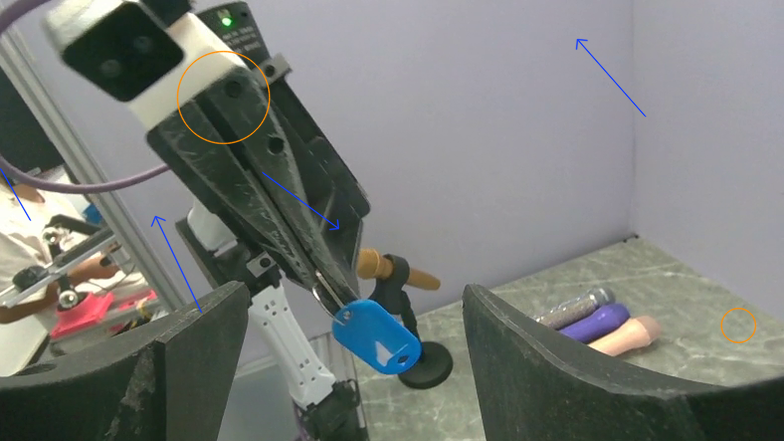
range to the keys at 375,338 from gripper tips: 29 mm
